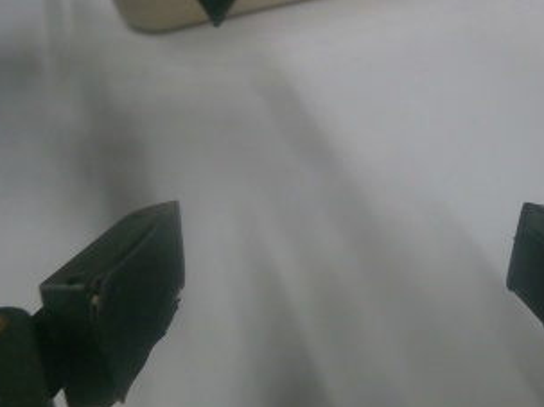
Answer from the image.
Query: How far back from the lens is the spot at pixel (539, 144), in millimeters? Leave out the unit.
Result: 195
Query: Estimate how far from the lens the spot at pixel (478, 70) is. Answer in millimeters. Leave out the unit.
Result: 235
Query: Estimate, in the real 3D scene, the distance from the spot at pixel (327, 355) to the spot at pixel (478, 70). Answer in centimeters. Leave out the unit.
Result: 20.1
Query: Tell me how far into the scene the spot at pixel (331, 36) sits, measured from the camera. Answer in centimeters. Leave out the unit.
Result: 26.8
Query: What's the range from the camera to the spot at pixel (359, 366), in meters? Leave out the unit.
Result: 0.140
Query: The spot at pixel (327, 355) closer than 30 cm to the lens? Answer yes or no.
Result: yes
